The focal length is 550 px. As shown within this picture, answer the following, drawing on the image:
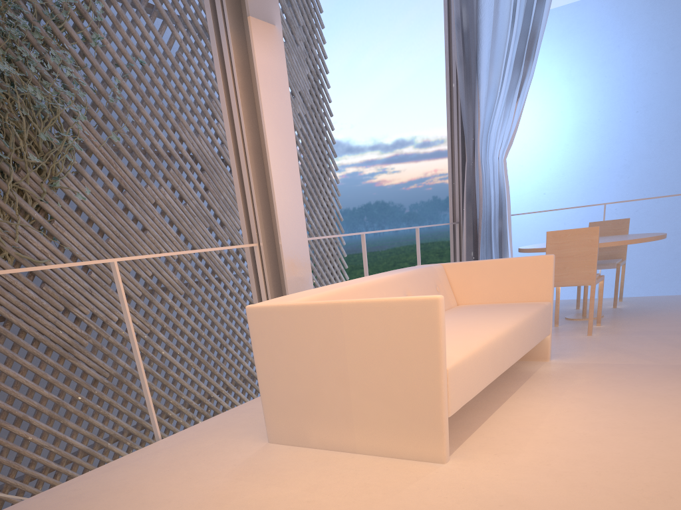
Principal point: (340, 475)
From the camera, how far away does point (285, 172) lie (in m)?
1.74

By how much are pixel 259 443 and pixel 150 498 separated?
35 centimetres

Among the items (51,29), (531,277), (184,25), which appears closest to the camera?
(531,277)

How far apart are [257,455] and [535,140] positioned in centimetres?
894

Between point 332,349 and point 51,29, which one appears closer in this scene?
point 332,349

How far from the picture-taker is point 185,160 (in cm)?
357

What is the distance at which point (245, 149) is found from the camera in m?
1.70

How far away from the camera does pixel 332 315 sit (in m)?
1.18

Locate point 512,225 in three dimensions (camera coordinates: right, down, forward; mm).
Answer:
(2748, -3991, 8748)

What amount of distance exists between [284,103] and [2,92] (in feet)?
5.72

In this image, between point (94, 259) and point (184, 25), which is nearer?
point (94, 259)

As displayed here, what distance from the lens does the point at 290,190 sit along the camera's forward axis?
1.77 m

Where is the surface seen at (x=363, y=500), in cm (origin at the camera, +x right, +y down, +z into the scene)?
(4, 5, 106)

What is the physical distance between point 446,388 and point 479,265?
3.24 ft

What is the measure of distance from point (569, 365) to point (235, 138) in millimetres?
1302

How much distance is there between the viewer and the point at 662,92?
23.6 ft

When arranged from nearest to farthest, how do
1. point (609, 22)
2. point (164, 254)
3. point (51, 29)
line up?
1. point (164, 254)
2. point (51, 29)
3. point (609, 22)

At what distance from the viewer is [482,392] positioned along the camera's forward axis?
1.65 meters

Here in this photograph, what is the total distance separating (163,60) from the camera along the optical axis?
10.7 ft

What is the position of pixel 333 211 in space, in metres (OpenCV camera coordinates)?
(-0.07, -2.56, 5.31)

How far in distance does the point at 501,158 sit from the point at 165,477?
2.75 meters

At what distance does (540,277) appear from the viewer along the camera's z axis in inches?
71.5

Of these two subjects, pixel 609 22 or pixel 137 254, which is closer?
pixel 137 254
